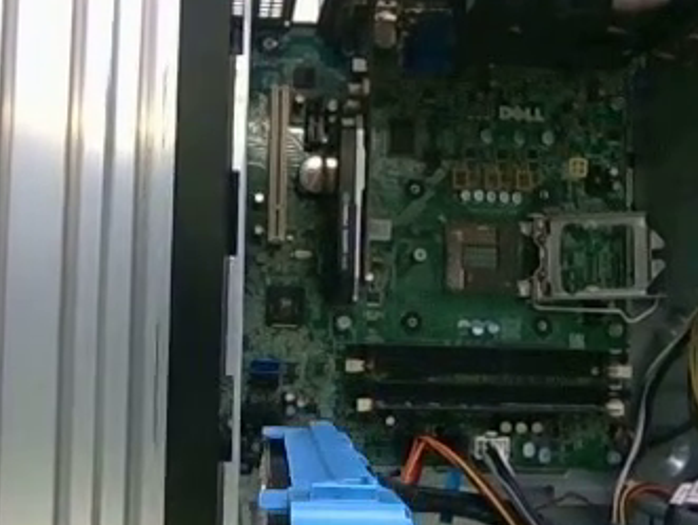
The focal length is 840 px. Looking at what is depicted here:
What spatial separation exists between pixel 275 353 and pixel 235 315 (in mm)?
152

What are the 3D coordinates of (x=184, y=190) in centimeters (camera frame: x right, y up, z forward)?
(-6.0, 2.6, 30.3)

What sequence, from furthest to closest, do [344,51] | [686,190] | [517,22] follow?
[344,51] → [686,190] → [517,22]

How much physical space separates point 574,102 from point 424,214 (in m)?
0.110

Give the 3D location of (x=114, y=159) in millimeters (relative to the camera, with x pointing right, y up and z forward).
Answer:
(-135, 59, 476)

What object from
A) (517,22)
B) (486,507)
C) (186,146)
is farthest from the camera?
(486,507)

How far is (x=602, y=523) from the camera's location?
1.580ft

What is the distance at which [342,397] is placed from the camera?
1.501ft

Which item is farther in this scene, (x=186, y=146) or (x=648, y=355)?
(x=648, y=355)

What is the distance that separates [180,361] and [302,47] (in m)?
0.242

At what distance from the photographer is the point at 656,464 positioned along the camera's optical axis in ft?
1.613

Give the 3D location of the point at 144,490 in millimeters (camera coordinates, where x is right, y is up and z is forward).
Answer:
(-116, -129, 458)

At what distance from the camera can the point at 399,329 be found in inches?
18.49

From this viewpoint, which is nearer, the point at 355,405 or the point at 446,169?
the point at 355,405

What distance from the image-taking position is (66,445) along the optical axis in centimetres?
45.5

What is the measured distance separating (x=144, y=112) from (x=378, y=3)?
0.146m

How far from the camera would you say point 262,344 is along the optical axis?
0.456m

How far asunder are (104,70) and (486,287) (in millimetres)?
251

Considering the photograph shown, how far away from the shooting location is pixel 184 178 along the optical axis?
30.4 cm

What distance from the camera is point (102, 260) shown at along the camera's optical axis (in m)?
0.469

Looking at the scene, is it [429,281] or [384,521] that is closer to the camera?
[384,521]

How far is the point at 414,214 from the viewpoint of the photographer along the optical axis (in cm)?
47.9

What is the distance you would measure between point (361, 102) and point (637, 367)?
22.6 centimetres
